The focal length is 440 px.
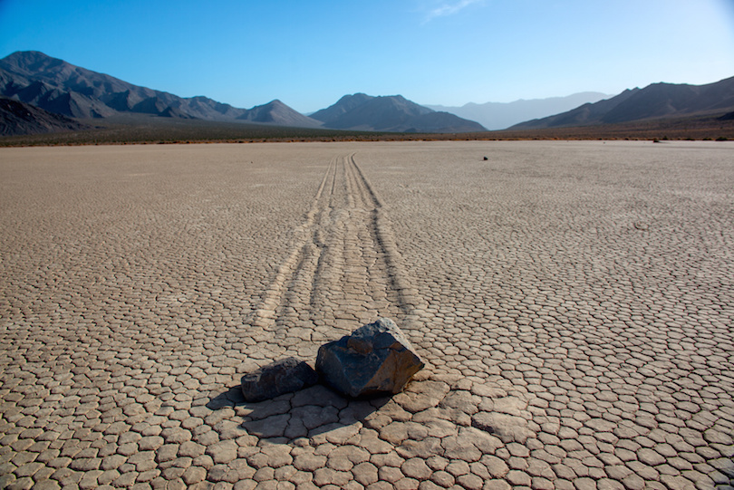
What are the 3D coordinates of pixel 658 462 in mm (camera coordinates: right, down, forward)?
(1756, 1311, 2646)

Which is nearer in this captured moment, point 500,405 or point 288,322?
point 500,405

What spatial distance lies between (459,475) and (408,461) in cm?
31

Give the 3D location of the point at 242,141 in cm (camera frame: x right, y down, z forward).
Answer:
(-1546, -1282, 5450)

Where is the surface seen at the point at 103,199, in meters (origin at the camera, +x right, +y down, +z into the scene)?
(-7.31, -1.26, 12.19)

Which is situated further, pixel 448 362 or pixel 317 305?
pixel 317 305

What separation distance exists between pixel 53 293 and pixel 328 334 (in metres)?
3.75

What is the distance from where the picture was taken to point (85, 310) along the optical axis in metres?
4.98

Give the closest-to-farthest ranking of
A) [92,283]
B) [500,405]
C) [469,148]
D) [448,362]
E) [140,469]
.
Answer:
1. [140,469]
2. [500,405]
3. [448,362]
4. [92,283]
5. [469,148]

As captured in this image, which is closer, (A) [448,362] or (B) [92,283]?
(A) [448,362]

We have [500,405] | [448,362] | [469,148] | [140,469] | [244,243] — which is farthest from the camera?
[469,148]

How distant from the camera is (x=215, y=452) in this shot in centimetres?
277

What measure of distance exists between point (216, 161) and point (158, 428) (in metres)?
23.3

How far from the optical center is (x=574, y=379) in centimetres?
351

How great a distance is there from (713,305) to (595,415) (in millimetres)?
2855

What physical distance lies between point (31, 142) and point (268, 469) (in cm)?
6996

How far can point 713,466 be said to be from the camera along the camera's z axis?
2605 mm

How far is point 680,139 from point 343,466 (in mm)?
56140

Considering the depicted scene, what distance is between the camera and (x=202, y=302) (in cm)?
515

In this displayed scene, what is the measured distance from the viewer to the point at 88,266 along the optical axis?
6484 millimetres

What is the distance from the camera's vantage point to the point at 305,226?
873cm

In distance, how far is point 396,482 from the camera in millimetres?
2523

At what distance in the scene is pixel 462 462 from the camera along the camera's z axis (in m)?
2.66
